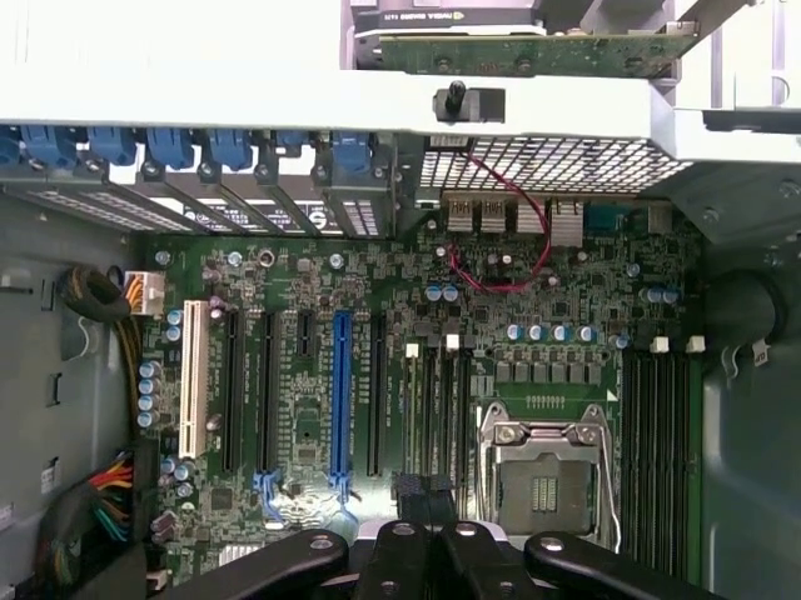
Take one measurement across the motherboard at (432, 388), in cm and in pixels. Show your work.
True span ≈ 30.6 cm
Endpoints: (143, 411), (677, 370)
Apparent span = sqrt((677 - 143)^2 + (411 - 370)^2) = 536 px
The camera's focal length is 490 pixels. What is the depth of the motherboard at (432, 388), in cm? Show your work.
Depth = focal length * true span / apparent span = 490 * 30.6 / 536 = 28.0 cm
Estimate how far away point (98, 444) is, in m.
0.257
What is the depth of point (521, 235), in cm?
27.1
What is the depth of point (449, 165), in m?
0.217
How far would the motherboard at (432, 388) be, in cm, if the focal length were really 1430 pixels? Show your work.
Depth = focal length * true span / apparent span = 1430 * 30.6 / 536 = 81.6 cm
